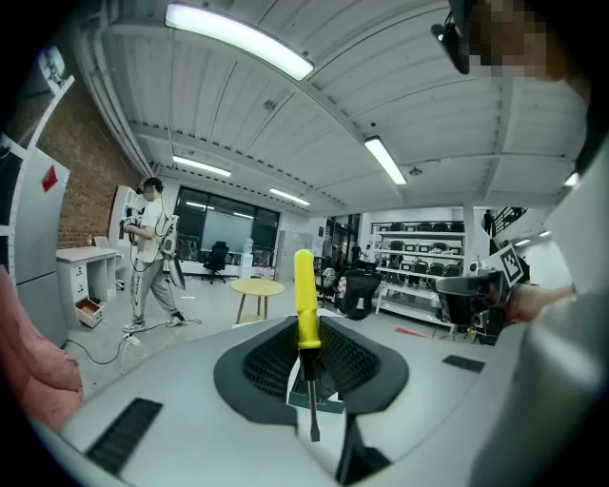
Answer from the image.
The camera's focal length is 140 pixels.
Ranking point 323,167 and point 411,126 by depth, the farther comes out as point 323,167.
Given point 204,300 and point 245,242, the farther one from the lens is point 245,242.
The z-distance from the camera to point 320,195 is 13.3 feet.
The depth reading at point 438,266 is 7.5 feet.
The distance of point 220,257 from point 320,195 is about 11.3 feet.
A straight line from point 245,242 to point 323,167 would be 11.6 feet long.
